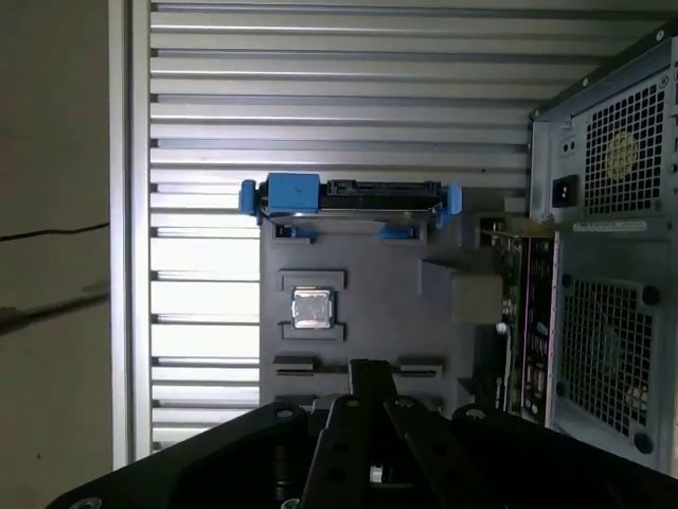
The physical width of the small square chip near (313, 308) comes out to 3.5 centimetres.
